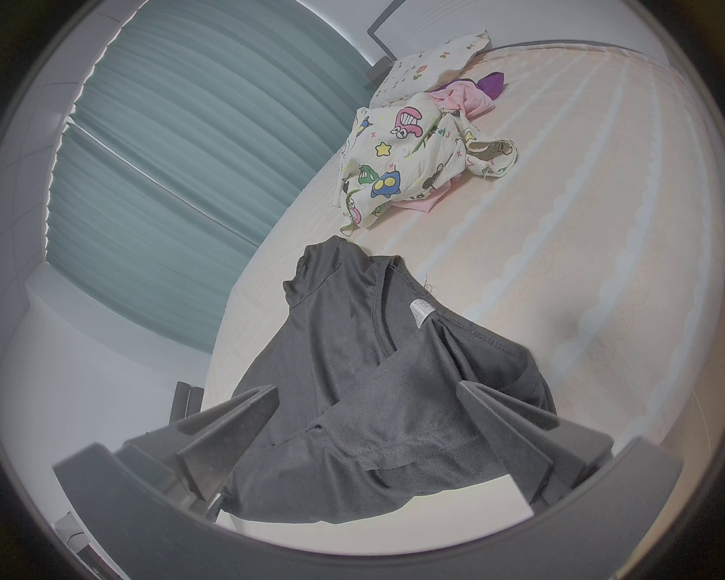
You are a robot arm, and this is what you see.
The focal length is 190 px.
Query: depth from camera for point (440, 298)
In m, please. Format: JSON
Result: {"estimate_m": 0.181}
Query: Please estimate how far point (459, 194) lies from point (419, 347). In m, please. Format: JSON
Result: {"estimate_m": 0.195}
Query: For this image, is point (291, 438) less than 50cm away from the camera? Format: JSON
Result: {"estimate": true}
